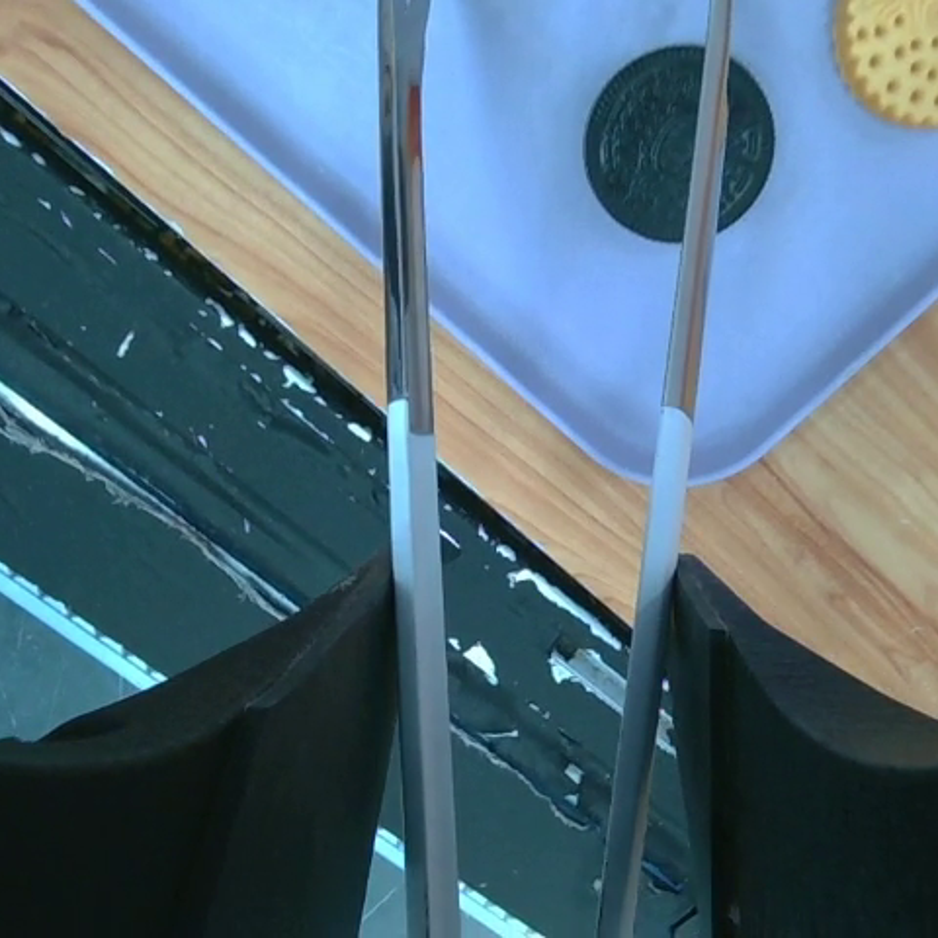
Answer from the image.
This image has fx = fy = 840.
[request] Does nudging the round black cookie at (x=638, y=135) toward the left edge of the picture mean closing in on the golden cookie at (x=933, y=53) sideways?
[reply] No
[request] Turning the picture a quarter turn clockwise, is the golden cookie at (x=933, y=53) then above or below the round black cookie at (x=638, y=135)?
[reply] Below
